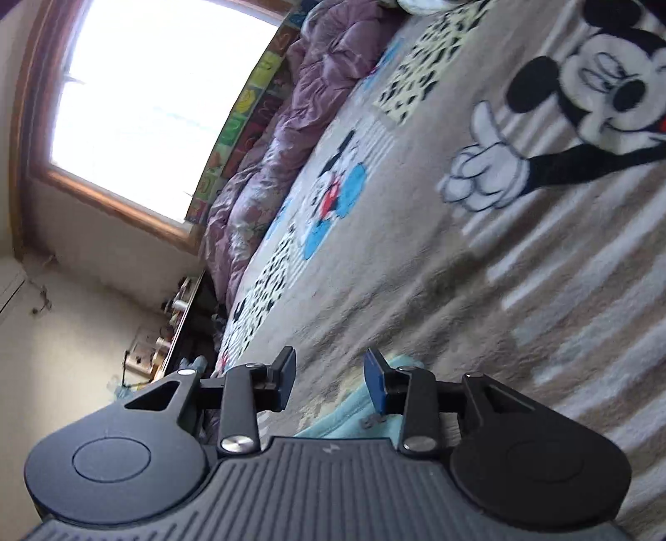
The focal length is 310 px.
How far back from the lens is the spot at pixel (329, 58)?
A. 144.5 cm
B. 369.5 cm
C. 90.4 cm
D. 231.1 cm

C

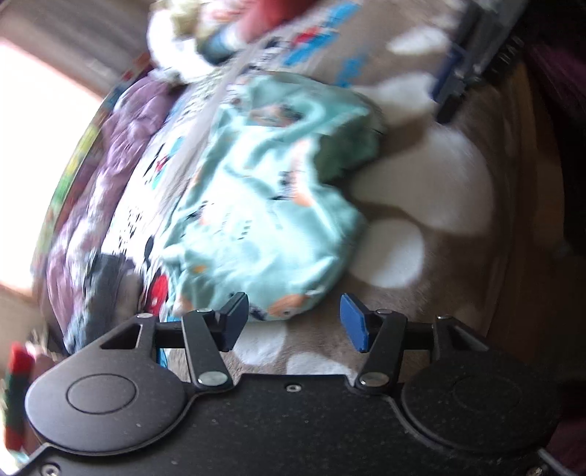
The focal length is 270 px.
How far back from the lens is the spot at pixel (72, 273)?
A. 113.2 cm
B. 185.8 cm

A

